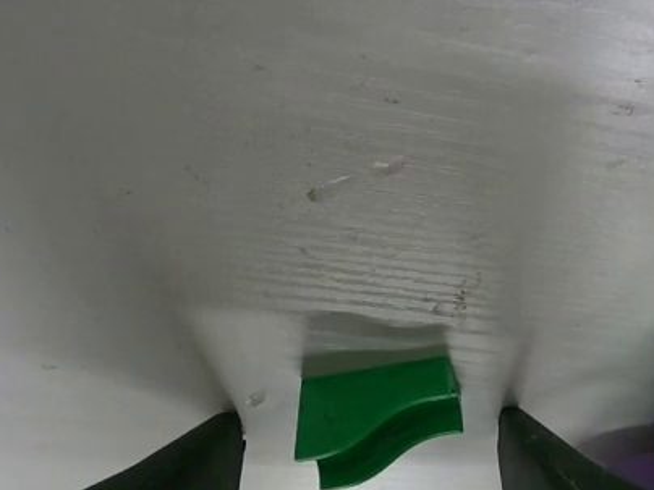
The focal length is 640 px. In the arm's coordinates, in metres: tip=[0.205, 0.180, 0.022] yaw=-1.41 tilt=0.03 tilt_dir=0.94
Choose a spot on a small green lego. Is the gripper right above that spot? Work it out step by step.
Small green lego: at (377, 413)
Spot straight below the gripper: (369, 423)
Error right in the picture ≈ 0.003 m
Error up in the picture ≈ 0.018 m
Picture right, in the arm's axes = (cos(yaw), sin(yaw)) = (cos(-1.41), sin(-1.41)) = (0.160, -0.987)
Picture up, in the arm's axes = (-sin(yaw), cos(yaw)) = (0.987, 0.160)
Move = error right × picture right + error up × picture up = 0.003 × (0.160, -0.987) + 0.018 × (0.987, 0.160) = (0.018, 0.000) m
Target = tip + move = (0.205, 0.180) + (0.018, 0.000) = (0.223, 0.180) m
Distance to move = √(0.018² + 0.000²) = 0.018 m
Lined up (within 0.02 m)? 0.018 < 0.02, so yes
